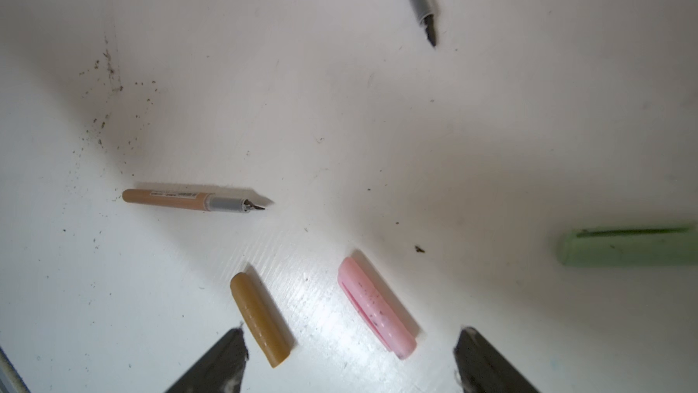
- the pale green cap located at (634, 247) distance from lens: 11.9 cm
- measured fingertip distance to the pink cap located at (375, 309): 5.2 cm
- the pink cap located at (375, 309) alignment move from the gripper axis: right: 1.5 cm, down: 2.9 cm
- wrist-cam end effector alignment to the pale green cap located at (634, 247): right: 13.0 cm, up: 1.5 cm
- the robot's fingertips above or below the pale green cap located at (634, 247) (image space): below
